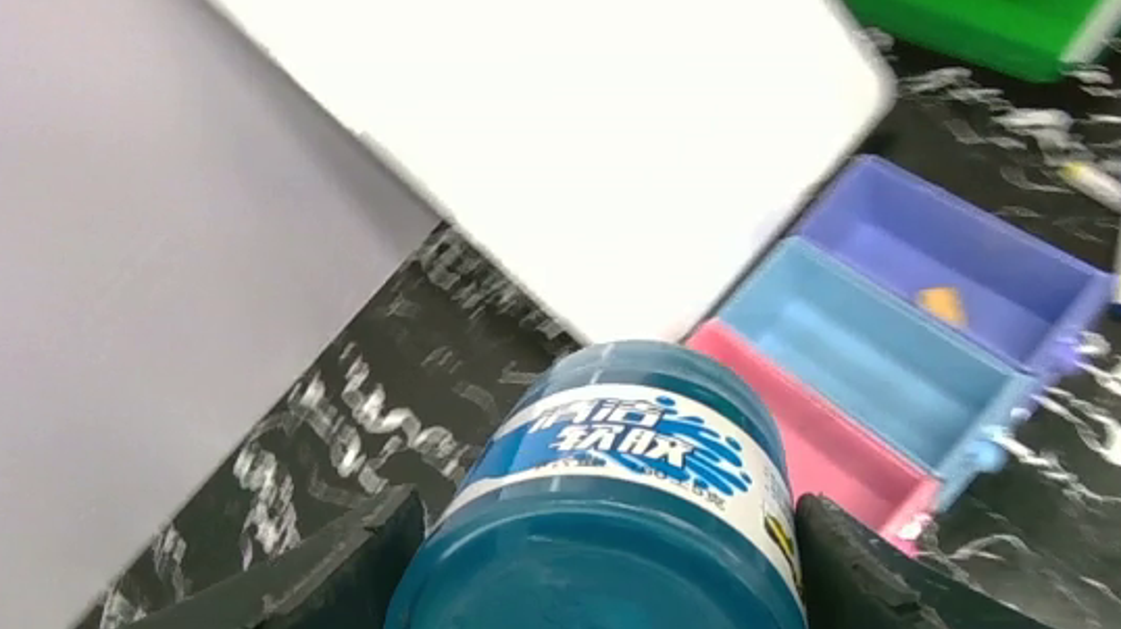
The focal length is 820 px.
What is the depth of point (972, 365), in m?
0.466
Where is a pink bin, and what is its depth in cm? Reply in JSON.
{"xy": [838, 461], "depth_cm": 51.6}
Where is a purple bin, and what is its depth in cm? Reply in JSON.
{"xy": [903, 232], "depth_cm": 55.5}
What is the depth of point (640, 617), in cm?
11.2
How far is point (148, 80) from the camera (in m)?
0.485
